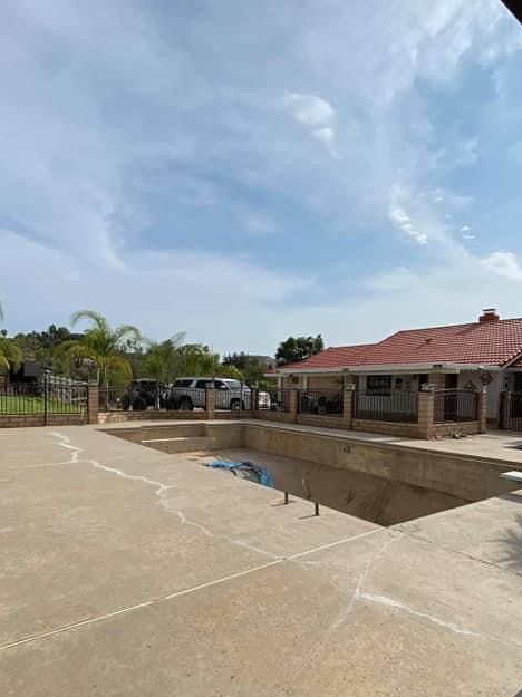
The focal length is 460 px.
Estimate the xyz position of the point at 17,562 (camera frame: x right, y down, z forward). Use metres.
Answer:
(-2.07, 1.84, 3.73)

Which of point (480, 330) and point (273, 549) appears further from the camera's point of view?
point (480, 330)

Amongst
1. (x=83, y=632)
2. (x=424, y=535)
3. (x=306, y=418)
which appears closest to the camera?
(x=83, y=632)

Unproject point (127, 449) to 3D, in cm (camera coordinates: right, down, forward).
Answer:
(-286, 226, 970)

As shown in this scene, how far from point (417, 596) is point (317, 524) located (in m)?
1.72

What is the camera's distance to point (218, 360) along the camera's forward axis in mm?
22726

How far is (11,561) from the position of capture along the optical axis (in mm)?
3751

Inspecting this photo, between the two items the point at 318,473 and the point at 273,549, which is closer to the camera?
the point at 273,549

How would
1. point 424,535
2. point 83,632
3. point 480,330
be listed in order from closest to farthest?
point 83,632
point 424,535
point 480,330

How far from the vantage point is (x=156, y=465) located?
800cm

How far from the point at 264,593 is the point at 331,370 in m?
18.9

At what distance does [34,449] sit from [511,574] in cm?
904

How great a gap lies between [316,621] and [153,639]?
103 centimetres

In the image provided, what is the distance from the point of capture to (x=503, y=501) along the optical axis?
589cm

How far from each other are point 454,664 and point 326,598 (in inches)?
37.8

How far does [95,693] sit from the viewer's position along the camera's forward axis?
210 centimetres

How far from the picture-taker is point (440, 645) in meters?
2.51

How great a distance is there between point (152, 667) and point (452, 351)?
18928 mm

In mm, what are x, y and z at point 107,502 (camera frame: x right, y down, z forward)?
(-1928, 1973, 5583)

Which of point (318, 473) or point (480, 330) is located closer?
point (318, 473)

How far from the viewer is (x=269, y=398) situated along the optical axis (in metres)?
20.2

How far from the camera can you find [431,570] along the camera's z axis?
356 cm

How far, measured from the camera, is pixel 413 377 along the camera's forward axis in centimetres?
1914
